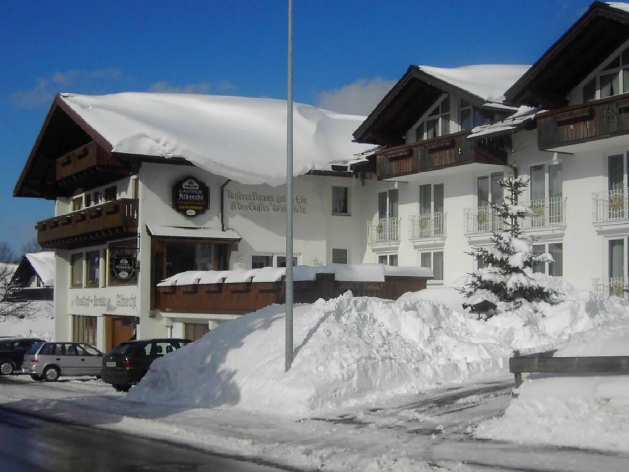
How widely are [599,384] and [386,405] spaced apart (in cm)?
504

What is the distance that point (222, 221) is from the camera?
37368 millimetres

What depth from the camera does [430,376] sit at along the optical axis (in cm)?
1930

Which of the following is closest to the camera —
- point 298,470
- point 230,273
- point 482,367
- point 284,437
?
point 298,470

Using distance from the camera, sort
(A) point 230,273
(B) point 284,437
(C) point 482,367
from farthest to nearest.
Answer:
(A) point 230,273
(C) point 482,367
(B) point 284,437

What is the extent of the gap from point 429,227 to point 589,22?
10921 millimetres

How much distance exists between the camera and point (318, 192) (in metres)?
39.4

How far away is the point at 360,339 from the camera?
64.6ft

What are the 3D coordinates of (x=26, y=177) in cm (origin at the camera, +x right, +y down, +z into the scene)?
(-1469, -300, 4569)

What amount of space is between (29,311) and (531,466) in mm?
74013

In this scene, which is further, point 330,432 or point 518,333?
point 518,333

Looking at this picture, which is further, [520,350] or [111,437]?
[520,350]

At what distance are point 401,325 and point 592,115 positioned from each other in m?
9.82

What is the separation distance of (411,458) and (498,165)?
1989 cm

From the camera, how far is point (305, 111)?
47.2 metres

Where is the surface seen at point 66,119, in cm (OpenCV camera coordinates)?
(-1171, -550, 4233)

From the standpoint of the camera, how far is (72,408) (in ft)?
68.1

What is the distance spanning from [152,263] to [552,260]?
57.4 ft

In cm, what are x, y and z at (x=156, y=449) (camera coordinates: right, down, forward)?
(-248, 334, 1408)

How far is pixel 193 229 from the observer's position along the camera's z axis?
3670 cm

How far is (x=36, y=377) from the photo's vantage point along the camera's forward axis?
32.0m

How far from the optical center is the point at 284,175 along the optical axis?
36653mm
